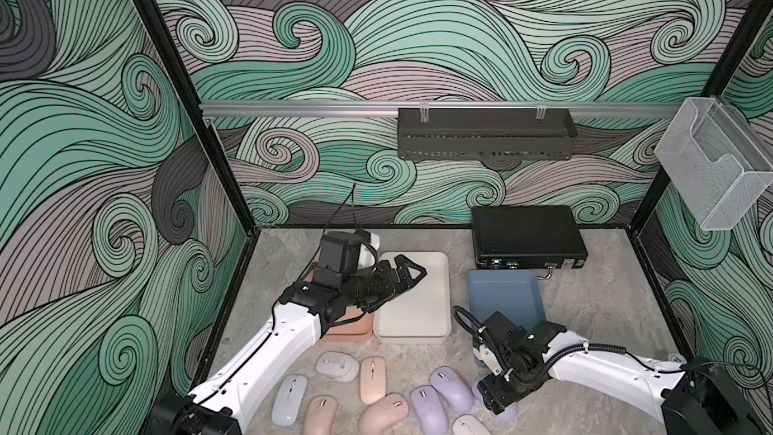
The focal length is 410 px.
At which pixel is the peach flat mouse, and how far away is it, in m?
(373, 369), 0.918 m
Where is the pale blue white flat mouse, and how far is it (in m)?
(285, 410), 0.869 m
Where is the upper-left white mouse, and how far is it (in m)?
(343, 367), 0.911 m
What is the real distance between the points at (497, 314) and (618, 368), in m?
0.24
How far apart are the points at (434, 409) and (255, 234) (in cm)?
78.0
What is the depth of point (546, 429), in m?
0.85
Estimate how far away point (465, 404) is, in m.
0.88
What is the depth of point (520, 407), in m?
0.88
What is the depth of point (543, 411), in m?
0.88
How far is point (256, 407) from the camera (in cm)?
47.4
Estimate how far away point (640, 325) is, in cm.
102.2
